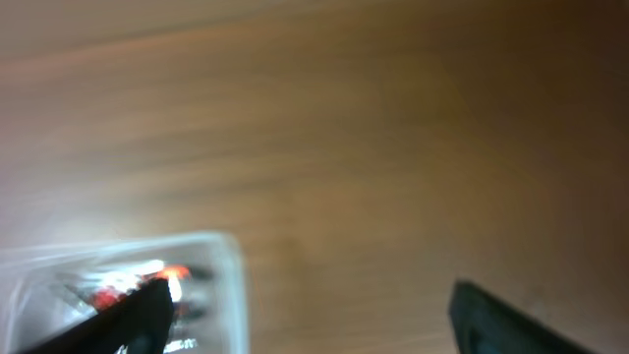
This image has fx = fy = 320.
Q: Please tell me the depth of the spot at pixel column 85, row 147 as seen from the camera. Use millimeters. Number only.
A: 459
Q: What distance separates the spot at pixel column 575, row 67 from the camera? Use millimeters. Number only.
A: 487
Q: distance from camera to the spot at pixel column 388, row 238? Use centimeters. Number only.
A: 40.9
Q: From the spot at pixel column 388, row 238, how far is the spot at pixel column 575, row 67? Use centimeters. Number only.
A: 40.3
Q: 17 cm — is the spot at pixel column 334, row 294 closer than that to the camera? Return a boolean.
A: false
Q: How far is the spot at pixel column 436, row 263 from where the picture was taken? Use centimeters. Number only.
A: 39.9
